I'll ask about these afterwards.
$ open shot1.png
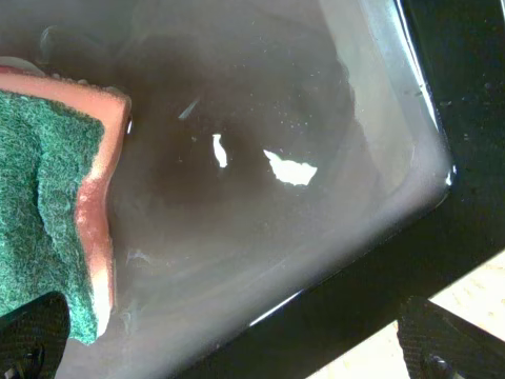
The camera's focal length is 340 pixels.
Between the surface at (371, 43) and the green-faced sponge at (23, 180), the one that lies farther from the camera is the surface at (371, 43).
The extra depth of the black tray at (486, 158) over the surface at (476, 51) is 1.0 inches.
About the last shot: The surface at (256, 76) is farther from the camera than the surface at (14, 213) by 1.2 inches.
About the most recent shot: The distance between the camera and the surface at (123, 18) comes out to 4.4 inches.
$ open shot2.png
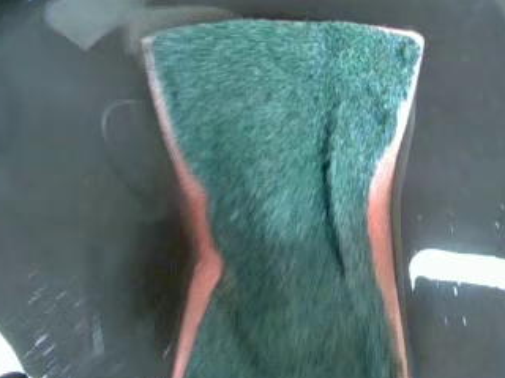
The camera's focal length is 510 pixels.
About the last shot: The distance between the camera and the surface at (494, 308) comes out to 4.8 inches.
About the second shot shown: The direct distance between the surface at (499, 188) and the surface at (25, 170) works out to 4.4 inches.
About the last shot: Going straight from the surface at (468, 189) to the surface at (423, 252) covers 0.7 inches.
